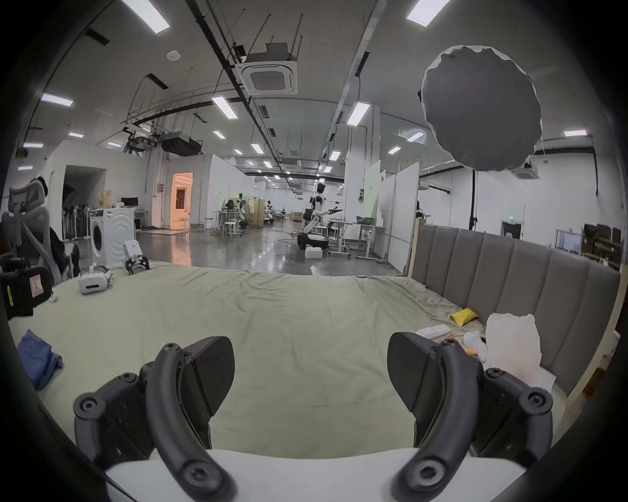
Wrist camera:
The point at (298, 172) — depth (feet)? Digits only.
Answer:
23.5
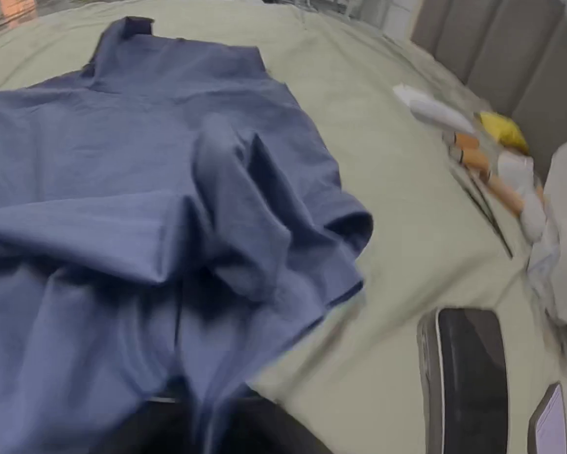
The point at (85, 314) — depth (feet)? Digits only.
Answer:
0.3
